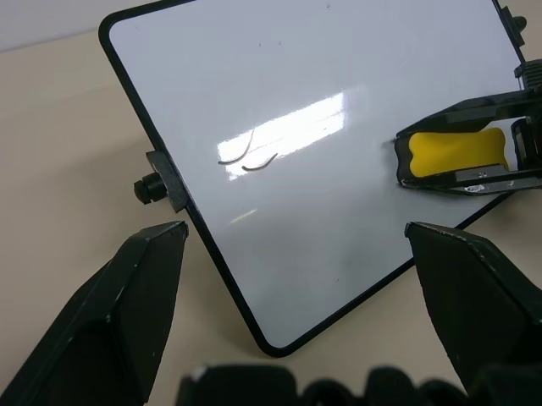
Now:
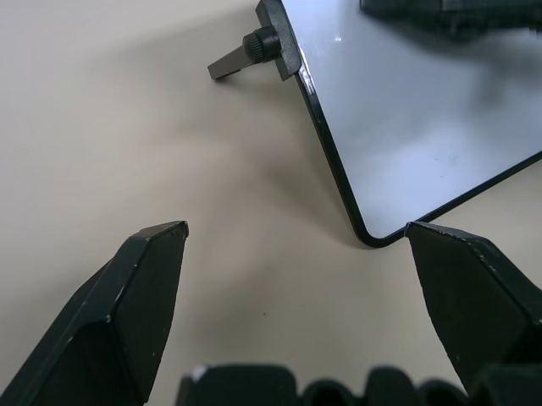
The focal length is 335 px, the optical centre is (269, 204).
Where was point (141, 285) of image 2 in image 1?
on the gripper
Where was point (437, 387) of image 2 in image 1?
on the gripper
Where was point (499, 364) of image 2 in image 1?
on the gripper
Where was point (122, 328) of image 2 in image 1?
on the gripper
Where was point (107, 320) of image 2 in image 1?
on the gripper
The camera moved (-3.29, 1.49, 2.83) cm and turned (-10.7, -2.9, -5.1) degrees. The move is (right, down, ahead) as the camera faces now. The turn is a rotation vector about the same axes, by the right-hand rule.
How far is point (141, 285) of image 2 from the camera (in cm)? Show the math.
Match in image 1: it moves with the camera, so can't triangulate
Depth by eye ~ 6.9 cm
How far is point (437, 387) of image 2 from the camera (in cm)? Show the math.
Match in image 1: it moves with the camera, so can't triangulate
Depth by eye ~ 5.6 cm
